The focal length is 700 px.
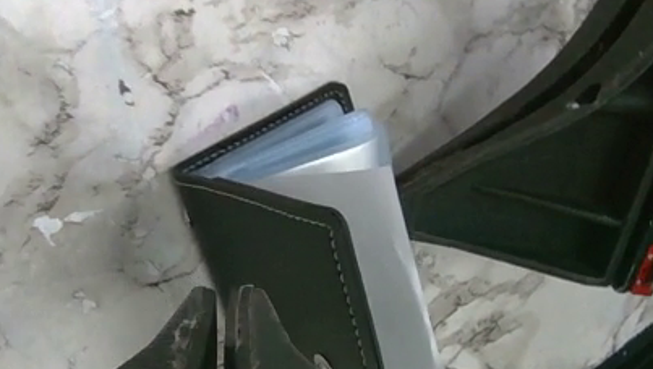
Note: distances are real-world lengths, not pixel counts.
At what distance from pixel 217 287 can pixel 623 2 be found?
6.39 inches

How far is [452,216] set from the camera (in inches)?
9.87

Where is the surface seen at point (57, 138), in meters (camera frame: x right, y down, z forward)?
(-0.077, -0.013, 0.194)

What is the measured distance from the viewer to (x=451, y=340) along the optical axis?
323mm

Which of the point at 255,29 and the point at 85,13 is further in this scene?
the point at 255,29

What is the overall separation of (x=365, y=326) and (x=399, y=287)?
16 millimetres

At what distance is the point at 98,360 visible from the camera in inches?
8.23

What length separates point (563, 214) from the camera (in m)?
0.247

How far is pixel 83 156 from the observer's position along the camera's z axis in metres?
0.199

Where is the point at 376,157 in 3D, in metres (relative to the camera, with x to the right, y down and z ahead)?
(0.015, -0.008, 0.225)

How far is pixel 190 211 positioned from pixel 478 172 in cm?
9.8

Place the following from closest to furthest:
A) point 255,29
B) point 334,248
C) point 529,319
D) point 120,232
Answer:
point 334,248 → point 120,232 → point 255,29 → point 529,319

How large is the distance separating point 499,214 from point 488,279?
0.094 meters

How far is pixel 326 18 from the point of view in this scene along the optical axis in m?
0.254

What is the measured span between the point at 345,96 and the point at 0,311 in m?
0.139

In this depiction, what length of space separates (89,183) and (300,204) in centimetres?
6.3

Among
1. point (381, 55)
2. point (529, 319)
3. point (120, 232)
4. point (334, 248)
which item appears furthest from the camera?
point (529, 319)

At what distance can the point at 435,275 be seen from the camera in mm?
309

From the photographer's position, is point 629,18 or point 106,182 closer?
point 106,182

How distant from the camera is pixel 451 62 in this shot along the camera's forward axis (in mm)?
300

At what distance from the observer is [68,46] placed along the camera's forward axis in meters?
0.193

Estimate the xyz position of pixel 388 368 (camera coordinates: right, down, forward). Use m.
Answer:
(0.017, 0.053, 0.200)
